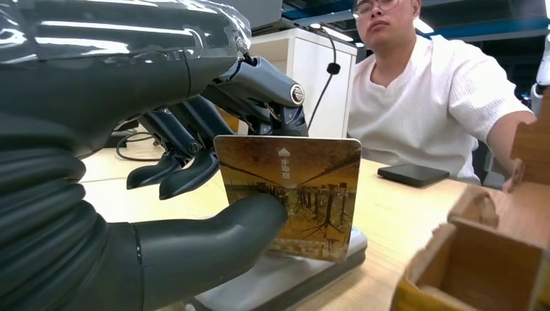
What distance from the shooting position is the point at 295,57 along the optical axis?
0.488 metres

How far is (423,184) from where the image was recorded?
0.405 m
